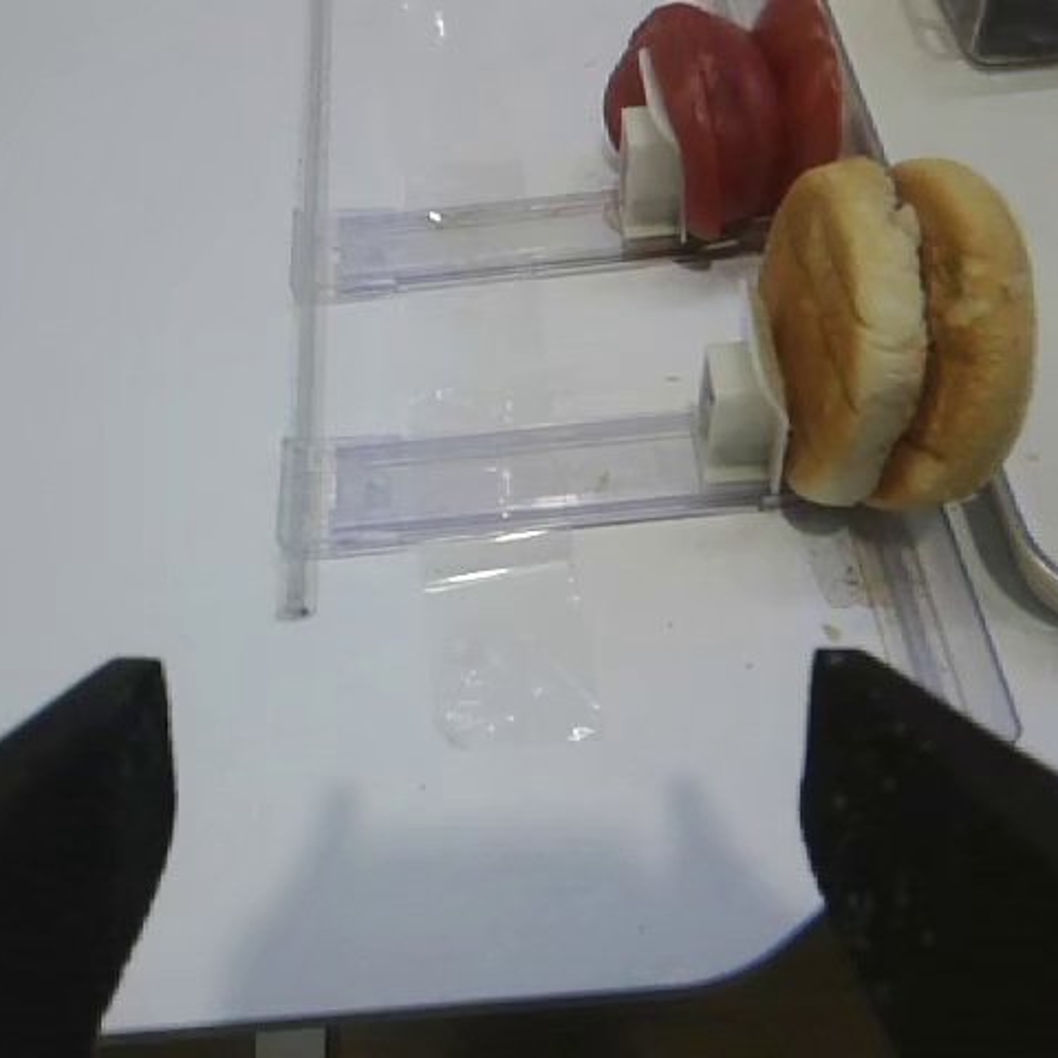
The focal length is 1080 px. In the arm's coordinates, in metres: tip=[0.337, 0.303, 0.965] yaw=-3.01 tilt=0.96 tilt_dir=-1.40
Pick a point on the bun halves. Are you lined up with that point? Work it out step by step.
Bun halves: at (900, 333)
Going straight down, the gripper lands at: (527, 974)
Offset right in the picture: about 0.090 m
Offset up in the picture: about 0.117 m
Picture right, in the arm's axes = (cos(yaw), sin(yaw)) = (cos(-3.01), sin(-3.01)) = (-0.991, -0.131)
Picture up, in the arm's axes = (-sin(yaw), cos(yaw)) = (0.131, -0.991)
Move = offset right * picture right + offset up * picture up = 0.090 * (-0.991, -0.131) + 0.117 * (0.131, -0.991) = (-0.074, -0.128) m
New position = tip + move = (0.337, 0.303) + (-0.074, -0.128) = (0.263, 0.175) m
Length of the move = sqrt((-0.074)^2 + (-0.128)^2) = 0.148 m
Lined up (within 0.02 m)? 0.148 >= 0.02, so no
